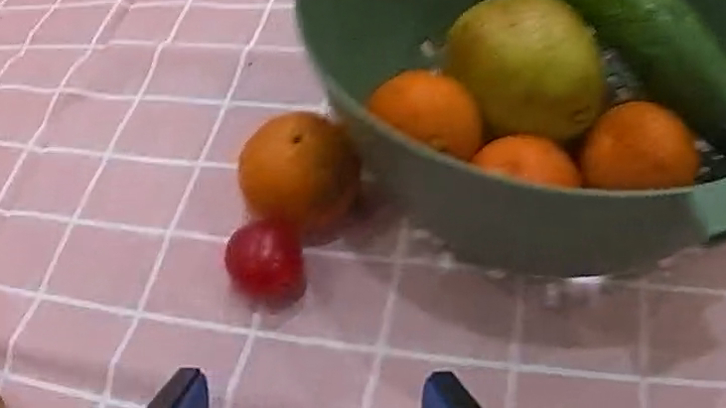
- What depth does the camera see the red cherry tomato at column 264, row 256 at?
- Approximately 26.6 centimeters.
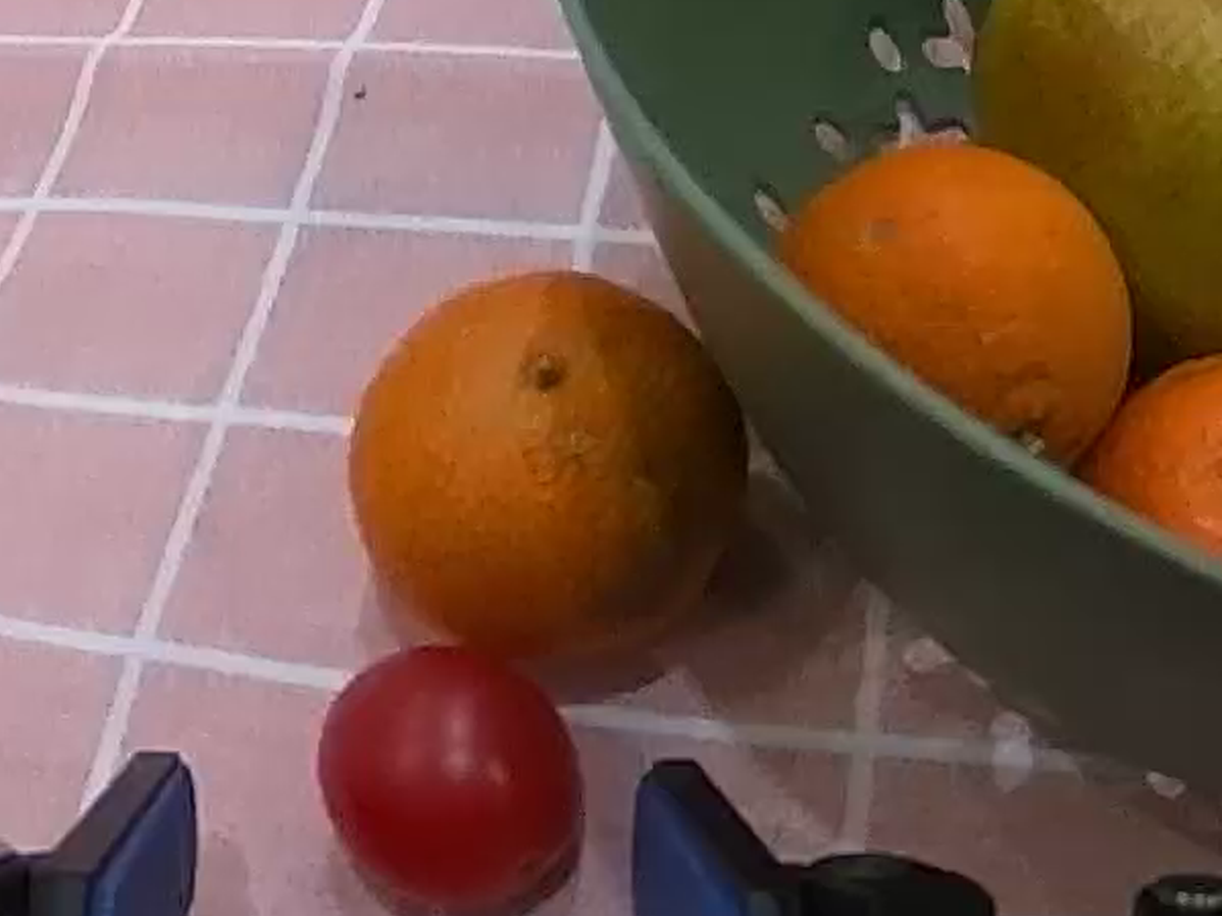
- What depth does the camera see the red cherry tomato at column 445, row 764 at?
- Approximately 16.2 centimeters.
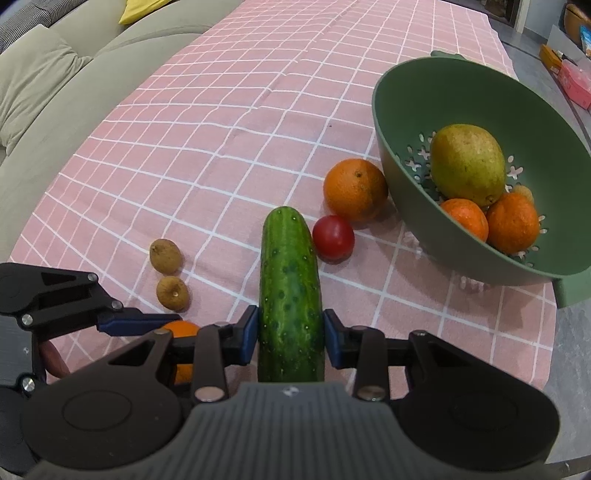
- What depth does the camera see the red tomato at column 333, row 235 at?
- Approximately 18.2 centimeters.
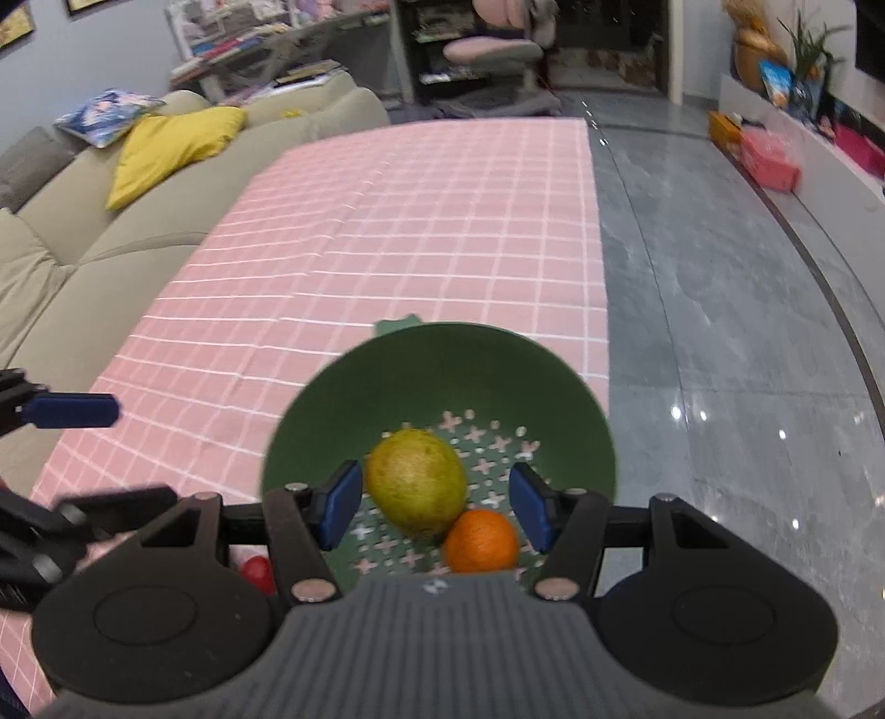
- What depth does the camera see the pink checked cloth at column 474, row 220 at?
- Approximately 49.1 centimeters.
